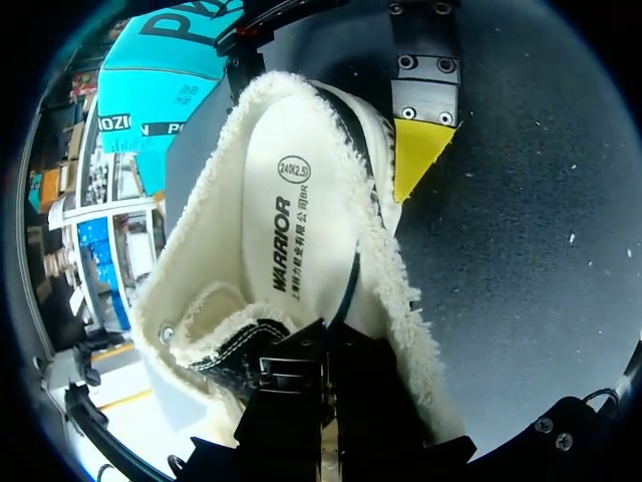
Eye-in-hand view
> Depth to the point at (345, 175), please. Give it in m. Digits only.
0.073
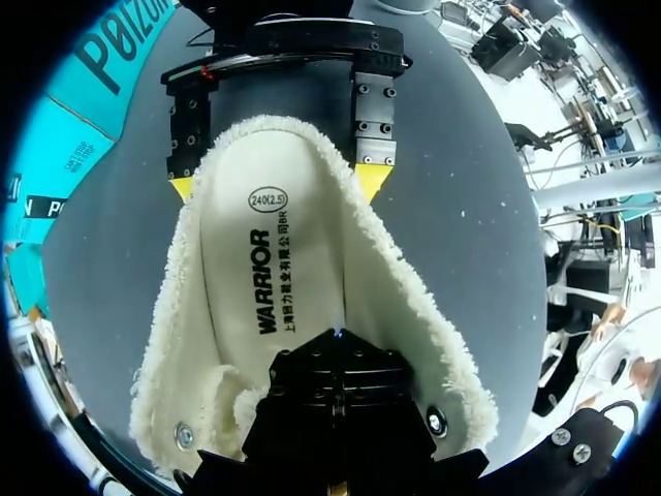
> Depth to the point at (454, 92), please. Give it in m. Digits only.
0.145
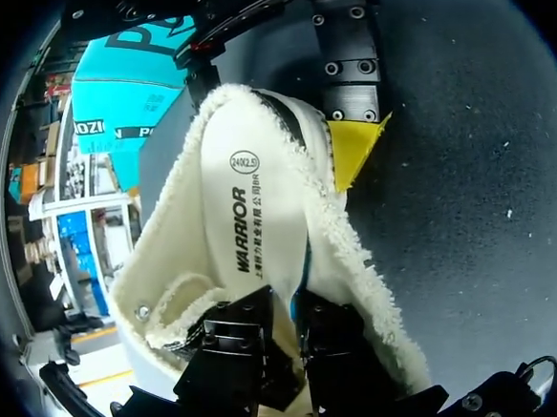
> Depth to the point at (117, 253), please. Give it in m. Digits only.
1.571
